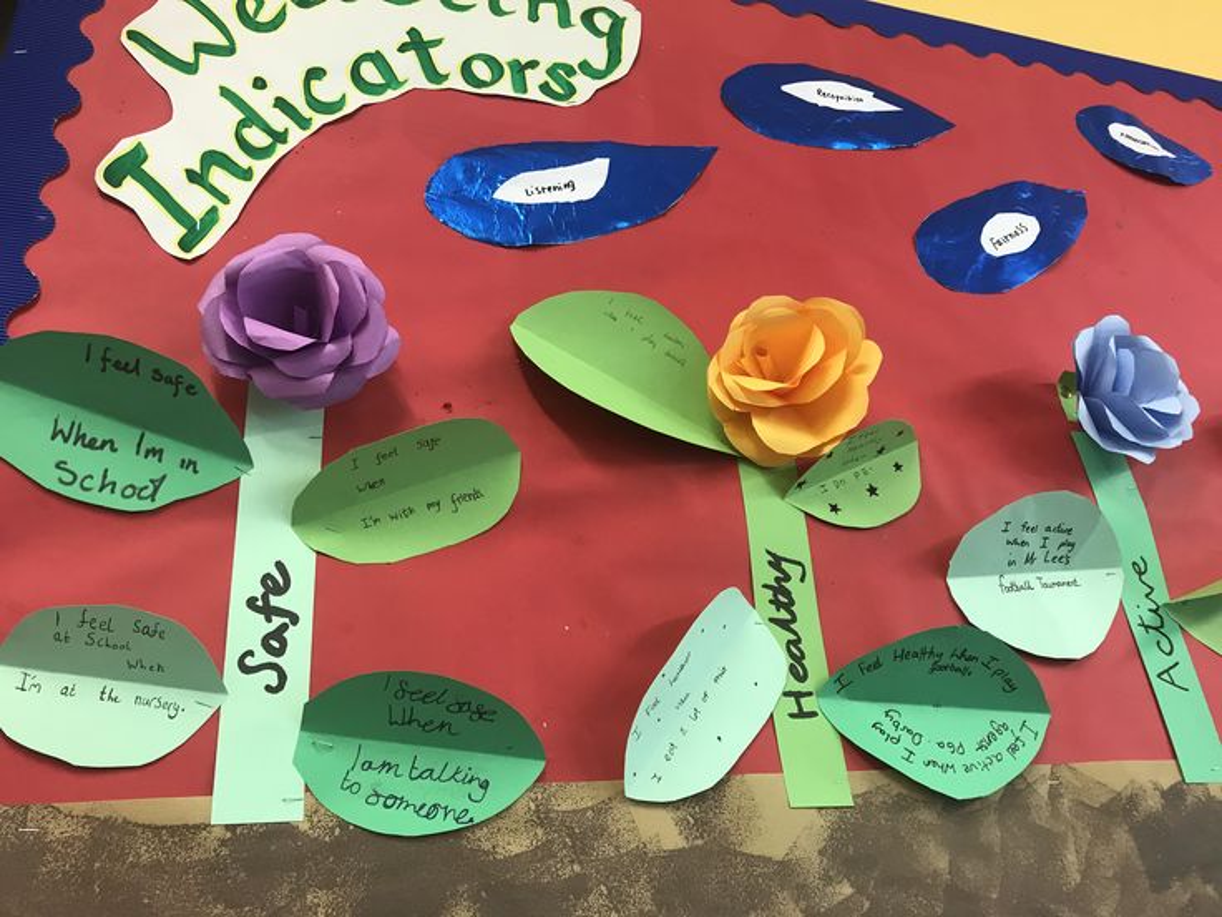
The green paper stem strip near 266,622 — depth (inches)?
36.1 inches.
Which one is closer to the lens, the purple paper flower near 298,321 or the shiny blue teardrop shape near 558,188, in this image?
The purple paper flower.
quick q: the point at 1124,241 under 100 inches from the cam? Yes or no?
Yes.
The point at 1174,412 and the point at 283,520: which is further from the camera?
The point at 1174,412.
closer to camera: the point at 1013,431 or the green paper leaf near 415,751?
The green paper leaf near 415,751.
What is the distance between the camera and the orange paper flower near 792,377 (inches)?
39.8 inches.
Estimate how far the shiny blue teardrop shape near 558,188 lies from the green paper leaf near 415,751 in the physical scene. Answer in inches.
17.7 inches.
